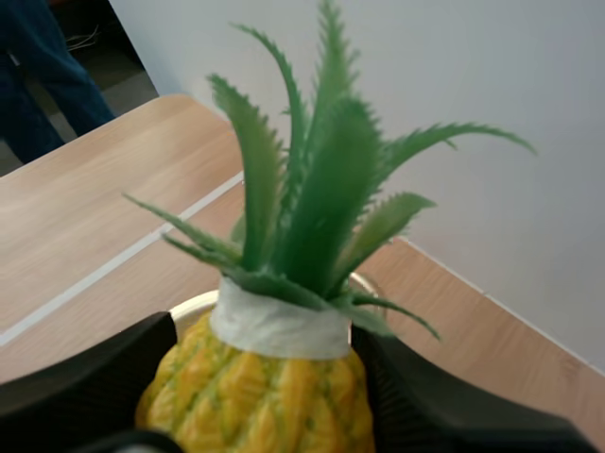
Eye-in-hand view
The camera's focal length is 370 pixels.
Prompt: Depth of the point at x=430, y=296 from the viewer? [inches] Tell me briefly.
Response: The distance between the lens and the point at x=430, y=296 is 12.1 in.

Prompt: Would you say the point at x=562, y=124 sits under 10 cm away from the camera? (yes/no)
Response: No

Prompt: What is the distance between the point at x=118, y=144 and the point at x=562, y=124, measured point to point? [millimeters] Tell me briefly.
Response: The distance separating the point at x=118, y=144 and the point at x=562, y=124 is roughly 463 mm.

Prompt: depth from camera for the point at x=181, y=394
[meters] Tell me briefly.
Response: The point at x=181, y=394 lies at roughly 0.078 m from the camera.

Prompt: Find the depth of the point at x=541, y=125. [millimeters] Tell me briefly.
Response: The point at x=541, y=125 lies at roughly 181 mm from the camera.

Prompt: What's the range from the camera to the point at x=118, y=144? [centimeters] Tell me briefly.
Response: The camera is separated from the point at x=118, y=144 by 46.0 cm.

